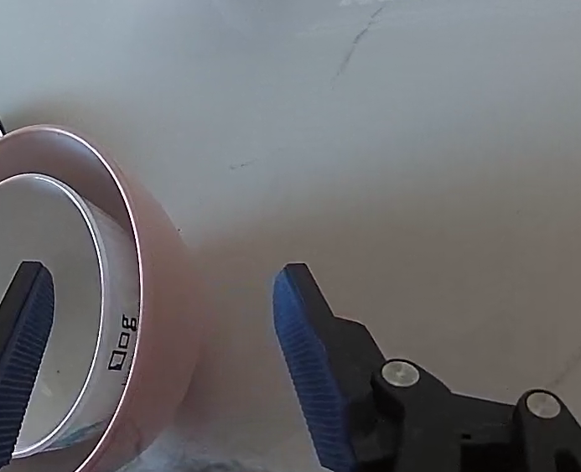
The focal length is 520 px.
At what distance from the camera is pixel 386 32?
0.702ft

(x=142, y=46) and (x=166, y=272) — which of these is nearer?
(x=166, y=272)

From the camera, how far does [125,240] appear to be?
162mm

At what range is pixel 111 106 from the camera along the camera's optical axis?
0.273 m

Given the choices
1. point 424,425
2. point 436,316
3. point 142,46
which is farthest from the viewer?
point 142,46

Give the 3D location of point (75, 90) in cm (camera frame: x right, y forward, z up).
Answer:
(-13.3, 29.1, 9.0)

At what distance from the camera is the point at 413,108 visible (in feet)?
0.663

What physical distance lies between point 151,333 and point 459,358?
10.6 cm

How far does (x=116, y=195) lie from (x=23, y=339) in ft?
0.263

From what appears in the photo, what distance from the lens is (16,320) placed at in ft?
0.298

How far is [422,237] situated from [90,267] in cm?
11.9

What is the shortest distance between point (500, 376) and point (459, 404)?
3.88 inches

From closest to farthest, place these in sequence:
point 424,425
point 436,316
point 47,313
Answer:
1. point 424,425
2. point 47,313
3. point 436,316

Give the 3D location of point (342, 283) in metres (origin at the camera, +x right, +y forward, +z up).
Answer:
(0.020, 0.198, -0.018)

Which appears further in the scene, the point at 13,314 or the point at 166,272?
the point at 166,272

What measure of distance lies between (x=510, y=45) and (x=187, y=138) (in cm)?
15.6

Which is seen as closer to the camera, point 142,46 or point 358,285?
point 358,285

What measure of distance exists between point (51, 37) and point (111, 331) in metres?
0.272

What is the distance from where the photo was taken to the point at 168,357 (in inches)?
5.85

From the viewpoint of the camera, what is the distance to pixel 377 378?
8.5cm

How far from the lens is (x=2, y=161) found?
0.186 meters

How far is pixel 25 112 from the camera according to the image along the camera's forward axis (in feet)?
1.003

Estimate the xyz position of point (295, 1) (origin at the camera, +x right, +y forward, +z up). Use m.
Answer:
(0.006, 0.238, 0.115)
